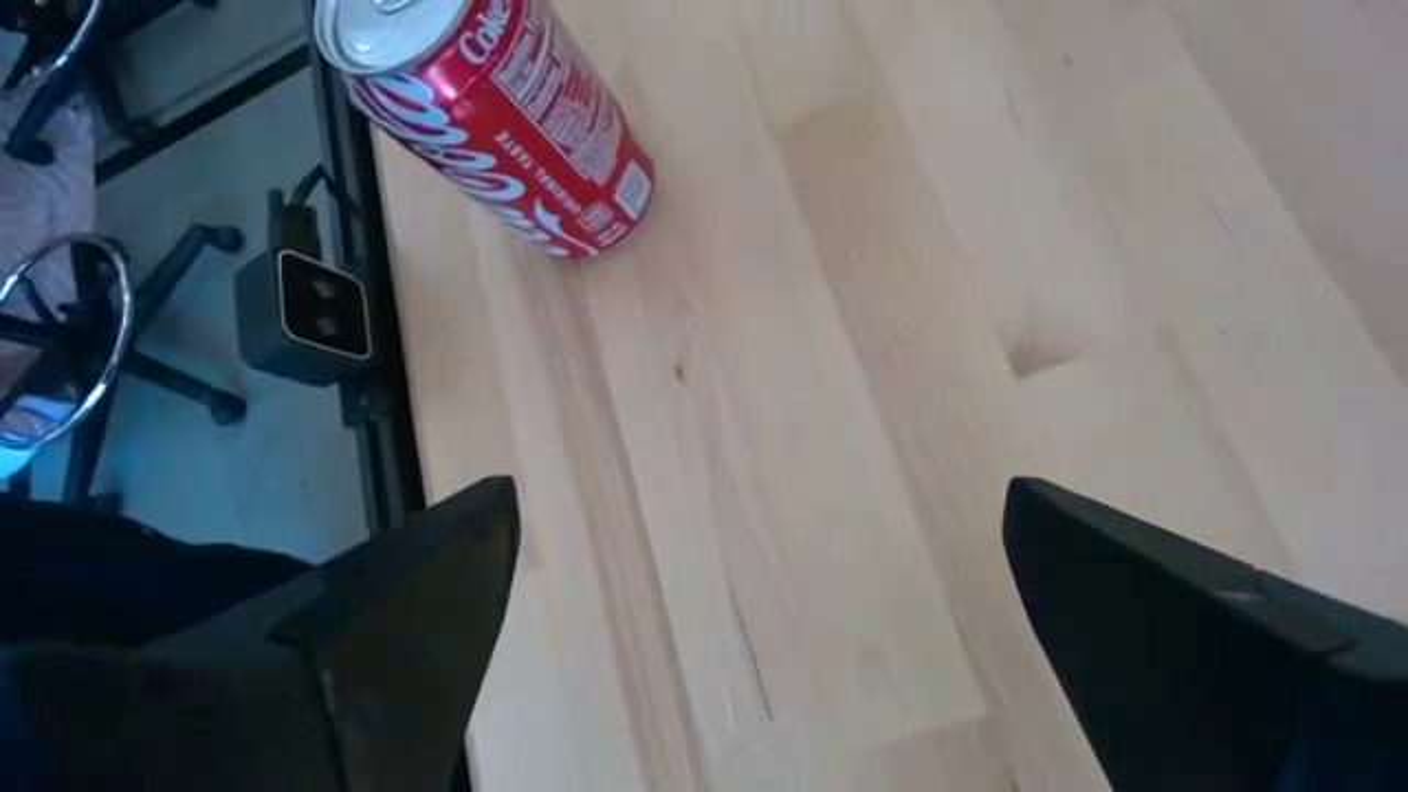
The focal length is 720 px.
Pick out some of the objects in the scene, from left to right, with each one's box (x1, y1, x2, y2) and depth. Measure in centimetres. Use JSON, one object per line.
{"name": "black office chair", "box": [0, 224, 246, 510], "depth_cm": 147.6}
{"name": "red soda can", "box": [315, 0, 653, 257], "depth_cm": 20.9}

